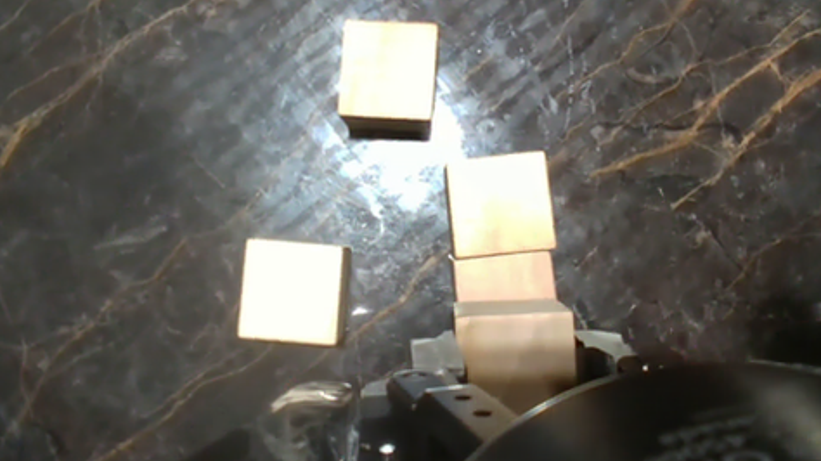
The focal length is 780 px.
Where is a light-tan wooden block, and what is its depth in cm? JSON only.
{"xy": [293, 271], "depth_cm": 23.7}
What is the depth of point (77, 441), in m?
0.265
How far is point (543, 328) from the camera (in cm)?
19.4
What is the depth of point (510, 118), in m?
0.267
